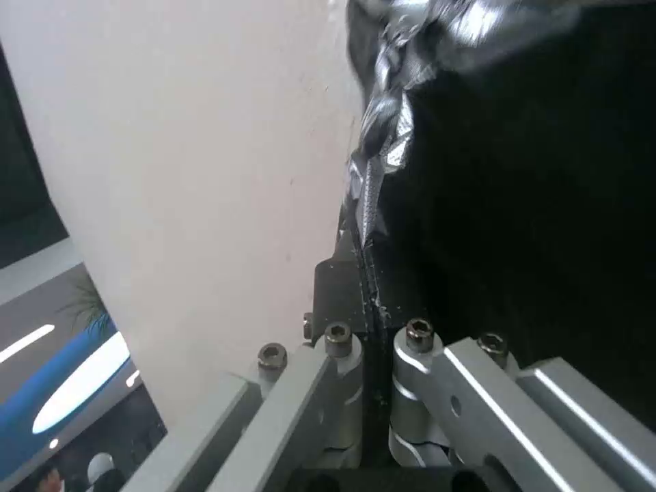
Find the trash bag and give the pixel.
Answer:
(389, 144)

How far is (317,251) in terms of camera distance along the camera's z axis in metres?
0.312

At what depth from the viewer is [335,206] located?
27.7 cm
